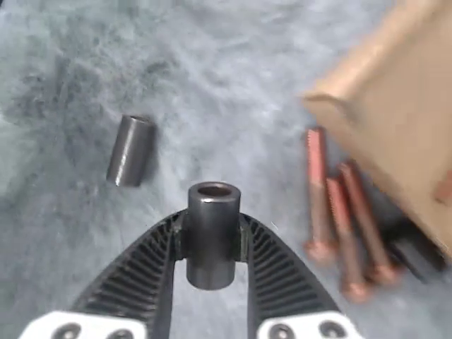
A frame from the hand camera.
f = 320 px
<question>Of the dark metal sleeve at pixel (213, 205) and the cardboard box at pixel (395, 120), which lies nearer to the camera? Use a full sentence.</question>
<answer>Depth-wise, of the dark metal sleeve at pixel (213, 205) and the cardboard box at pixel (395, 120), the nearer is the dark metal sleeve.</answer>
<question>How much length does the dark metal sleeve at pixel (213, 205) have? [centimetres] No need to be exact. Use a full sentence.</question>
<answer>The span of the dark metal sleeve at pixel (213, 205) along its longest direction is 4 centimetres.</answer>
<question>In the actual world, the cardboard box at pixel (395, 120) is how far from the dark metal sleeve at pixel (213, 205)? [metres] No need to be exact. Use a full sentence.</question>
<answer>A string stretched from the cardboard box at pixel (395, 120) to the dark metal sleeve at pixel (213, 205) would measure 0.12 metres.</answer>
